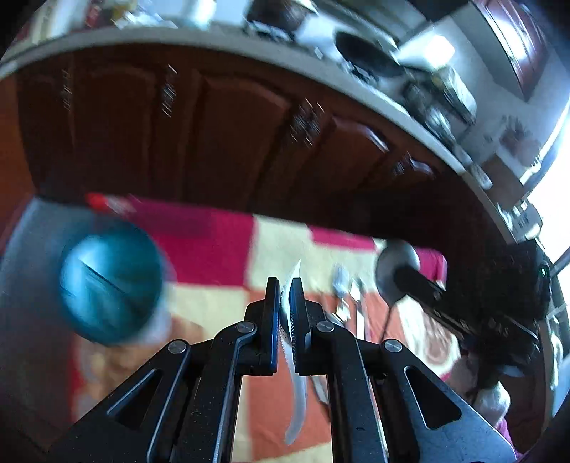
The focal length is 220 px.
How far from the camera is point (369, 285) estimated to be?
422 millimetres

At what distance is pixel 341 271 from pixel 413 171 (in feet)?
2.21

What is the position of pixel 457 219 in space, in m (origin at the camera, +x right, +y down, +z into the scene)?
(0.823, -0.061, 0.783)

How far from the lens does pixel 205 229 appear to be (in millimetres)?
311

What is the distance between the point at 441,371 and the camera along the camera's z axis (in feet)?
1.14

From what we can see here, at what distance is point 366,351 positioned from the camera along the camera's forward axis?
6.6 centimetres

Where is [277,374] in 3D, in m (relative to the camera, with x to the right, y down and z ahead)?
(-0.006, 0.197, 0.259)

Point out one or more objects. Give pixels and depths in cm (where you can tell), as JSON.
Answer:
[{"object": "metal spoon", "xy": [390, 274], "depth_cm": 15.0}, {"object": "cup", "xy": [110, 289], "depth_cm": 16.6}, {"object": "white spoon", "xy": [299, 399]}, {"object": "blanket", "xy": [214, 242], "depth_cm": 31.5}]

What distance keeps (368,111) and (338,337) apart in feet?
2.31

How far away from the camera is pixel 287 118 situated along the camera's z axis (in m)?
0.59

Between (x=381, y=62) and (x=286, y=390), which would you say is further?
(x=381, y=62)

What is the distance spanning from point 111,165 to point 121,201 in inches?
21.51

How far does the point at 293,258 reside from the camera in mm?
359

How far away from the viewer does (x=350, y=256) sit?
40.5 centimetres

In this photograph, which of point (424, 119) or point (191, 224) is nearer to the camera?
point (191, 224)

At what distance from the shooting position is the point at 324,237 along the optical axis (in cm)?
38.5

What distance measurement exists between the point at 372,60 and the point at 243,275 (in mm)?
824

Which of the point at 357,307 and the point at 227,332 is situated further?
the point at 357,307
